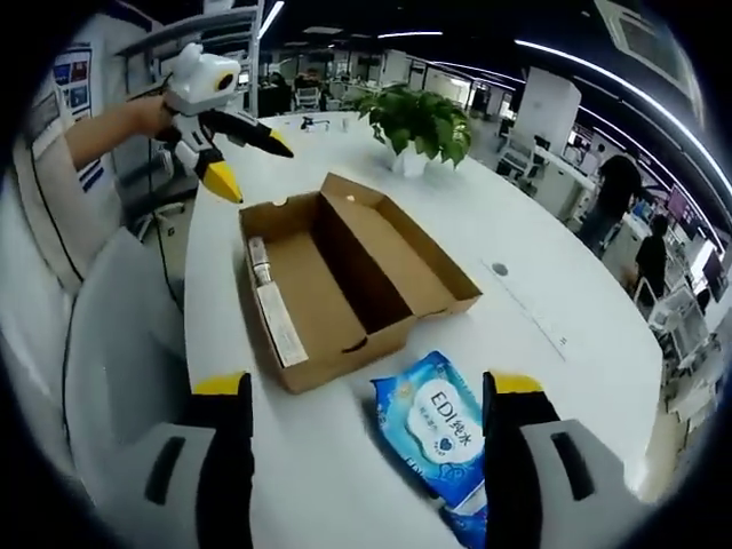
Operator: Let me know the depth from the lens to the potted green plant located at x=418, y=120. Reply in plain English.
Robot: It's about 56.2 cm away.
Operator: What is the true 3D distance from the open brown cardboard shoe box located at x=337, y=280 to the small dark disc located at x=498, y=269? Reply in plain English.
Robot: Best guess: 33.9 cm.
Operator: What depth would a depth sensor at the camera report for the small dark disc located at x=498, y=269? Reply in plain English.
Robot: 46.7 cm or so.
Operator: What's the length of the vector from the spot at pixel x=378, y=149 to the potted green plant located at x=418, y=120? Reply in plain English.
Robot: Just about 36.8 cm.
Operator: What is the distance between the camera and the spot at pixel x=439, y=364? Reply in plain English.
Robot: Depth: 26.8 cm.
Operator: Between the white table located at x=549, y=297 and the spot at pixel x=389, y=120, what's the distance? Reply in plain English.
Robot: Close to 61.7 cm.
